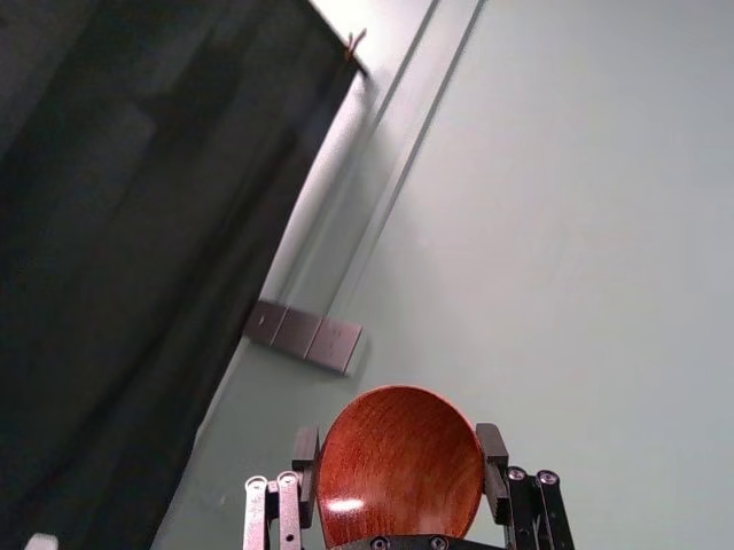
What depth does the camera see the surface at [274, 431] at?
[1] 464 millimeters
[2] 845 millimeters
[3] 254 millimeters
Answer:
2
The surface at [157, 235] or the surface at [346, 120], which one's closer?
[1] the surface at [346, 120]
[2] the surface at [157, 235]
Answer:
2
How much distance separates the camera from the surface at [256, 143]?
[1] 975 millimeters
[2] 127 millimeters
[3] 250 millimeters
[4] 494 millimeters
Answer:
1
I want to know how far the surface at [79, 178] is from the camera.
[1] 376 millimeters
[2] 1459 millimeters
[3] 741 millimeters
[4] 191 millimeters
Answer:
3
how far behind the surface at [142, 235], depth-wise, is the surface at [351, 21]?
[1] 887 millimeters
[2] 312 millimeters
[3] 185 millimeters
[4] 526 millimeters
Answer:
4
